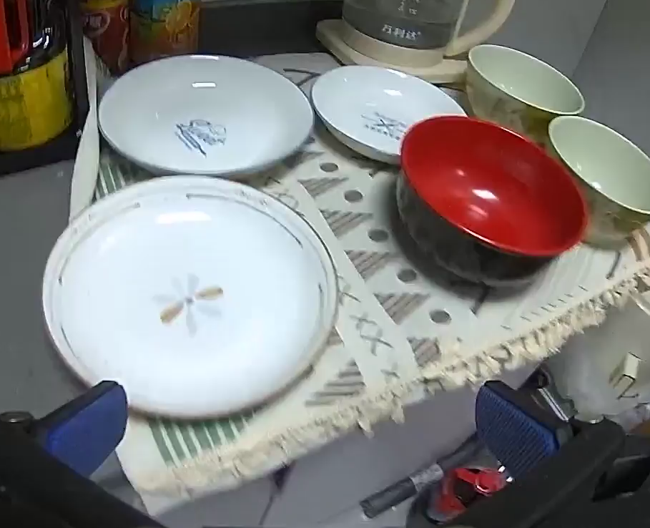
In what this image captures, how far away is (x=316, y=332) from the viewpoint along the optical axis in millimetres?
345

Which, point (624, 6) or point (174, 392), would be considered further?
point (624, 6)

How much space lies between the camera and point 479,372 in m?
0.41

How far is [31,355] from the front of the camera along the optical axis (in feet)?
1.05

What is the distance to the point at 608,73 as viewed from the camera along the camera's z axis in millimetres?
1093

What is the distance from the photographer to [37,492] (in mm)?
68

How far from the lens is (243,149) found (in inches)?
19.26

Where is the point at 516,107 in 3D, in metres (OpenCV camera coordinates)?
(0.207, -0.167, 0.530)

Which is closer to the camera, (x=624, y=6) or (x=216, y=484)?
(x=216, y=484)

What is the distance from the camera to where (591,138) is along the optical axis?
53.5 cm

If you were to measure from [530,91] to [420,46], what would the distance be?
6.28 inches

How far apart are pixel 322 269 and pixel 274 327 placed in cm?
5.4

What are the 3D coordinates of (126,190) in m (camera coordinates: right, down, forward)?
(-0.151, -0.056, 0.384)

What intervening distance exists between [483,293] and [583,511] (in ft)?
1.24

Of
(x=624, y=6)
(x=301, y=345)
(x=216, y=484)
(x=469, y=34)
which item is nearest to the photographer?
(x=216, y=484)

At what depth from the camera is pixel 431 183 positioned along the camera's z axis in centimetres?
45.8

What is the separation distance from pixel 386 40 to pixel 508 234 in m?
0.29

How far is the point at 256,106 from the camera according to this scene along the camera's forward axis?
1.704 feet

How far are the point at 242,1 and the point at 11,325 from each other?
0.51 meters

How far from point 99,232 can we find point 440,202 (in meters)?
0.29

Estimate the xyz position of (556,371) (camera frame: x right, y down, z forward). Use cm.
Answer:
(44.5, 20.6, 93.7)

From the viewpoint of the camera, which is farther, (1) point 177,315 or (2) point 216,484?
(1) point 177,315

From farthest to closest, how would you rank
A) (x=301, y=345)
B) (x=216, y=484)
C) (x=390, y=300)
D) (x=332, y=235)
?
(x=332, y=235) → (x=390, y=300) → (x=301, y=345) → (x=216, y=484)
